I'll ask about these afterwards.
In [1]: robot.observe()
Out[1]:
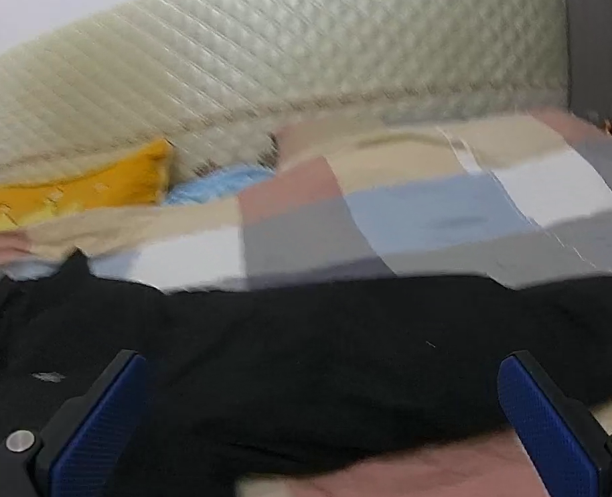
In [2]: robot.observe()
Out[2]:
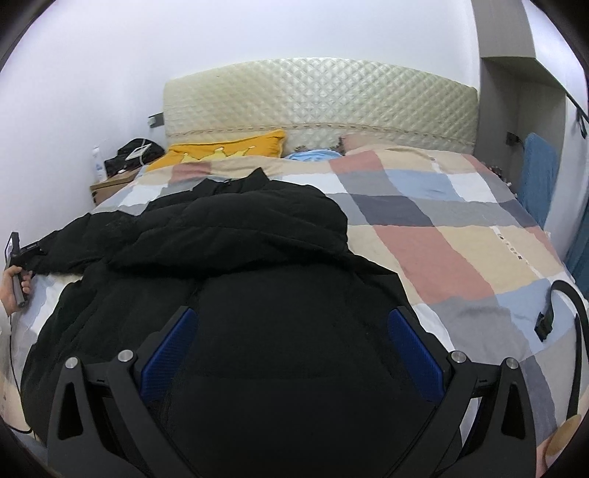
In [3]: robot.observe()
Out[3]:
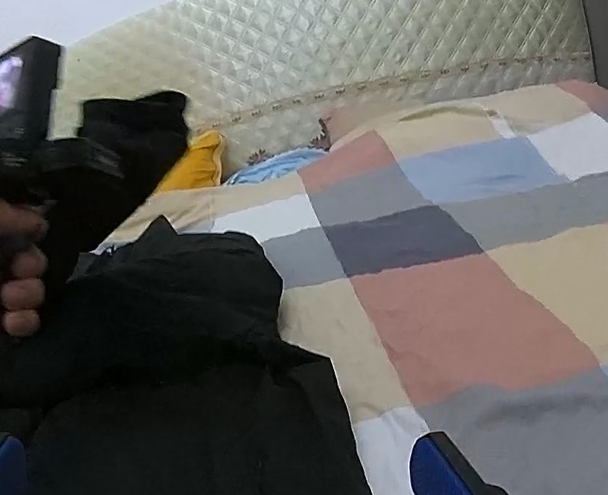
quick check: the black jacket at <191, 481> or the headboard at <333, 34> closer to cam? The black jacket.
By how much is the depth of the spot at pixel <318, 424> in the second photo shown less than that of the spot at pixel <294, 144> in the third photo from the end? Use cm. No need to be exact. 73 centimeters.
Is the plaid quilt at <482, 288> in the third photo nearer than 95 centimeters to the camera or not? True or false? True.
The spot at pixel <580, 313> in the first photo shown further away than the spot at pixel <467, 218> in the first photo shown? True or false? False.
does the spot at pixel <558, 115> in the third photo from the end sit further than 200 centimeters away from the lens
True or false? False.
